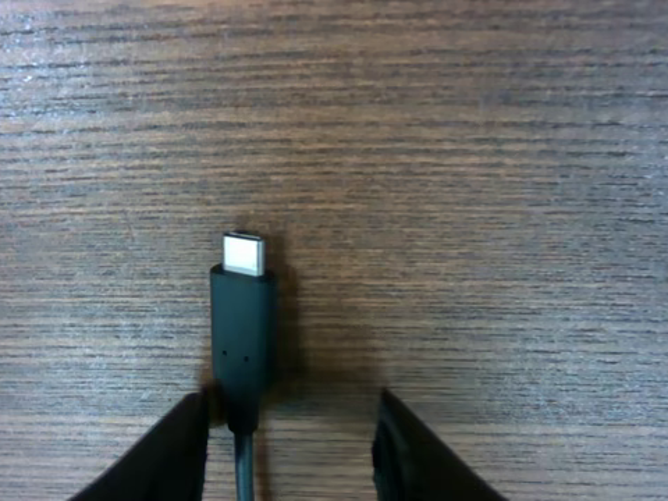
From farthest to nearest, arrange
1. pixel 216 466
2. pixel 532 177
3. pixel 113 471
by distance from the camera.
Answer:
pixel 216 466
pixel 532 177
pixel 113 471

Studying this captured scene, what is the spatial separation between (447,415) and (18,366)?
3.61 inches

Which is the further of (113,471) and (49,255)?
(49,255)

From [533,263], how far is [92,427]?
0.098 m

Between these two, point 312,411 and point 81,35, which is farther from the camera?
point 312,411

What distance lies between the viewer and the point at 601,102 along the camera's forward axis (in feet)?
0.247

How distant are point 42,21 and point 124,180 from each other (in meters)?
0.028

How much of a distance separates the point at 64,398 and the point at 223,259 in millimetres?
50

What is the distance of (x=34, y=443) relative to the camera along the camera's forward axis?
98 mm

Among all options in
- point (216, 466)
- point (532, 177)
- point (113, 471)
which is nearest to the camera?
point (113, 471)

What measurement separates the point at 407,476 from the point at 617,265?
0.173ft

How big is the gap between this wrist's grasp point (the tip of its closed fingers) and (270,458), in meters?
0.014

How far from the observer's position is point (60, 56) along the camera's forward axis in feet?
0.230

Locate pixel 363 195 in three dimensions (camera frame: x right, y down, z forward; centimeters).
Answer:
(0.5, -1.0, 8.0)

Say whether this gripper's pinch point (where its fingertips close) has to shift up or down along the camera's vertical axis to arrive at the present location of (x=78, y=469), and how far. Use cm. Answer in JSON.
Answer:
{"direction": "down", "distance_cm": 1.7}

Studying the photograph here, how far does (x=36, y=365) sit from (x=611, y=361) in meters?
0.117

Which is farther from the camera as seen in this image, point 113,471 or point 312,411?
point 312,411

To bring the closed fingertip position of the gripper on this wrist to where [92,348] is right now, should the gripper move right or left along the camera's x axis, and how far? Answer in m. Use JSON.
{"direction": "left", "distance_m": 0.041}

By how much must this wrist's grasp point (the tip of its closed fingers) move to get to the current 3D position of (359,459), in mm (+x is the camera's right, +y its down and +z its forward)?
(15, 12, 6)

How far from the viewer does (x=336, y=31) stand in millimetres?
70

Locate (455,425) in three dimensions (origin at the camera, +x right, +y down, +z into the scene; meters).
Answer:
(0.025, 0.037, 0.097)

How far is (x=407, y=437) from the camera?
0.073 metres

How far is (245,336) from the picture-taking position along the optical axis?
0.082m

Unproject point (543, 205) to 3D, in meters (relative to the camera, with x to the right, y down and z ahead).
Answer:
(0.036, -0.008, 0.081)

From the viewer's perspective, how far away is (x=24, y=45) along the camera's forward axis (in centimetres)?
6.9

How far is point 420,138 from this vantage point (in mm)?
77

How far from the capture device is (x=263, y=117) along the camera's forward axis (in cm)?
7.5
